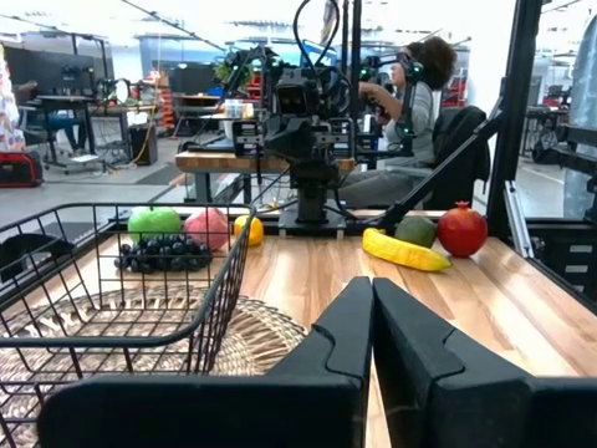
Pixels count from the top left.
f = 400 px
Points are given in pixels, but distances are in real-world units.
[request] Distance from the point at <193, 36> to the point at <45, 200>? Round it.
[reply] 100 inches.
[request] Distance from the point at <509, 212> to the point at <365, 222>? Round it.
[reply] 11 inches.
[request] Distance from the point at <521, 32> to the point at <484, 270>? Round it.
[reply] 17 inches.
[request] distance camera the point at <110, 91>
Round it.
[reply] 193 inches.
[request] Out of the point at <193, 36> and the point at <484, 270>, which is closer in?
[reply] The point at <484, 270>.
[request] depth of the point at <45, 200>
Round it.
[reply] 148 inches.
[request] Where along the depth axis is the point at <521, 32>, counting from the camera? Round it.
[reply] 26 inches.
